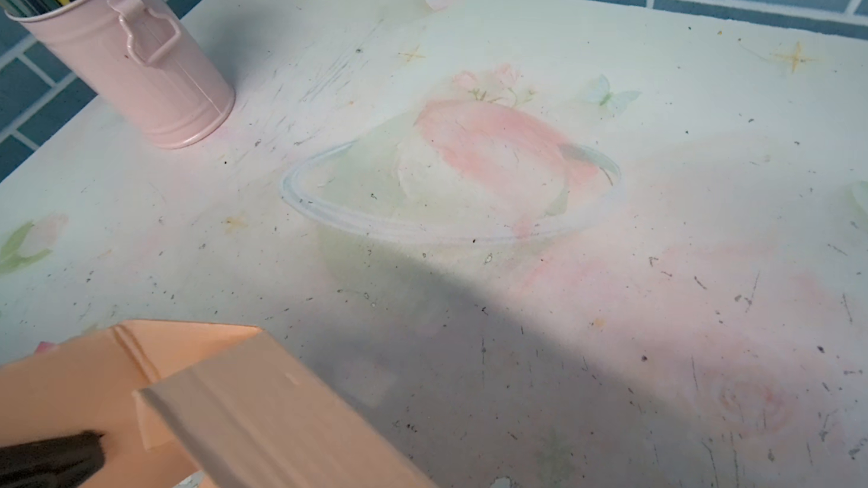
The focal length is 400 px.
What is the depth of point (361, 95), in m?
0.386
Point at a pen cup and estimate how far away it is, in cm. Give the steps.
Pixel: (118, 37)
Endpoints: (93, 89), (177, 18)
Size in pixels = sqrt((177 - 93)**2 + (89 - 18)**2) = 110 px
Real size ~ 8.9 cm
Distance = focal length * real size / size in pixels = 400 * 8.9 / 110 = 32.4 cm
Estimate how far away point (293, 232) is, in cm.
32.2
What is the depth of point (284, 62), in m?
0.428
